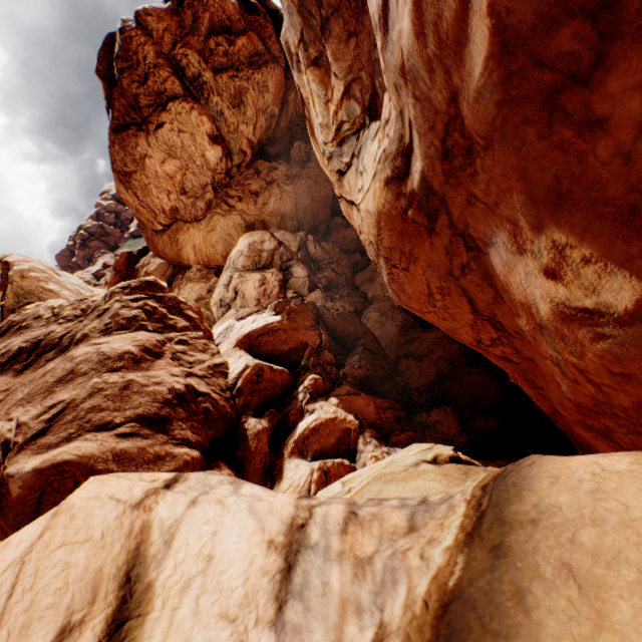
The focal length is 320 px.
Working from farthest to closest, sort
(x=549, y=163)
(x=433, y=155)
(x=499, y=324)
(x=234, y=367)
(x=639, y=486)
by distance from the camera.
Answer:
(x=234, y=367)
(x=499, y=324)
(x=433, y=155)
(x=549, y=163)
(x=639, y=486)

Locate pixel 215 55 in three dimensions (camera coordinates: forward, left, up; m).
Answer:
(26.53, 8.75, 21.93)

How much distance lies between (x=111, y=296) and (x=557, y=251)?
22.3m

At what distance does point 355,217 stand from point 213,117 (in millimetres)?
22793

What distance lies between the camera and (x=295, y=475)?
14.7 meters

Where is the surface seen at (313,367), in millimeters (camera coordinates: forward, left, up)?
(19172, 449, -2786)

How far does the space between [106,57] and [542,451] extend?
47244mm

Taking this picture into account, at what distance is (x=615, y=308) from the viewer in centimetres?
477

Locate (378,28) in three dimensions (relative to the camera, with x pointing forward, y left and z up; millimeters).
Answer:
(7094, -1275, 6462)

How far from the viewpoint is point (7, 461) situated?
40.1ft

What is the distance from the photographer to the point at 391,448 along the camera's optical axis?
52.9 feet

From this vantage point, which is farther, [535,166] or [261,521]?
[535,166]

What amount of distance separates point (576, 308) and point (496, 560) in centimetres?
495

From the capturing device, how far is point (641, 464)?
2.46 meters

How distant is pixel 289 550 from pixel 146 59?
35.5 m

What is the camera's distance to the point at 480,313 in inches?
342

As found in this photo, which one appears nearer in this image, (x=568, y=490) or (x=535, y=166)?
(x=568, y=490)

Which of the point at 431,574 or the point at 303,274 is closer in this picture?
the point at 431,574

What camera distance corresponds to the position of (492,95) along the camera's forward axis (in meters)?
4.64

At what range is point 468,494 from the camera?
2854mm

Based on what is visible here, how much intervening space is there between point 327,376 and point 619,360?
47.9 ft

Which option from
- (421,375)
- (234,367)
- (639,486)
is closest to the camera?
(639,486)

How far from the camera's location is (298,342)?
19.5 metres
